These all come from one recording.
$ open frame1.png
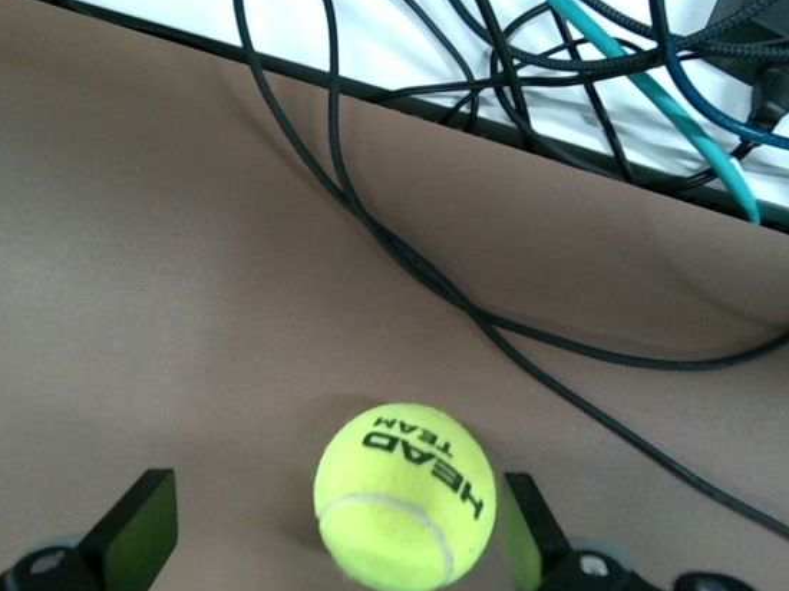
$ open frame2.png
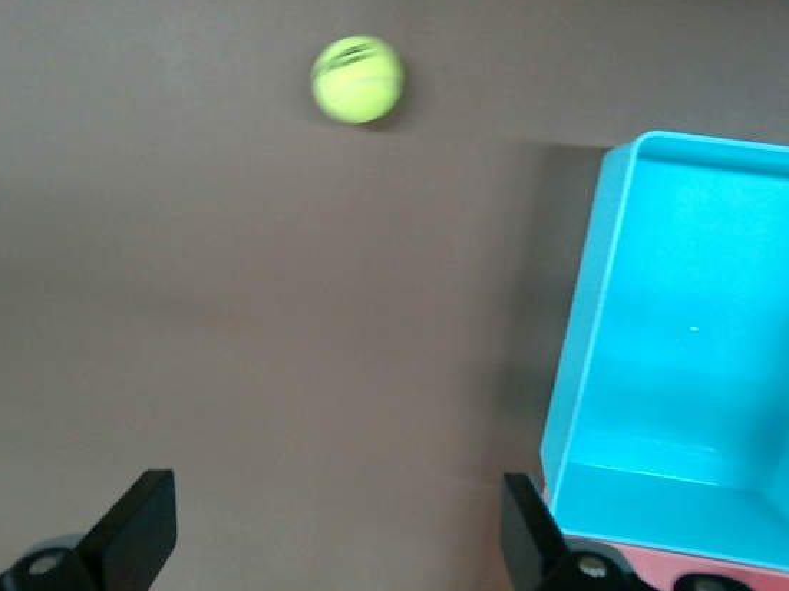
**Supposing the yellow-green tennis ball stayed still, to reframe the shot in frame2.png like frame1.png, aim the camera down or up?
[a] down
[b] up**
[b] up

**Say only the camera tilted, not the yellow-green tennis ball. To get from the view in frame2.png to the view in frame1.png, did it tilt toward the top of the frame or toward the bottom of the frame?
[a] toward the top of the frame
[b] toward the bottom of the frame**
[a] toward the top of the frame

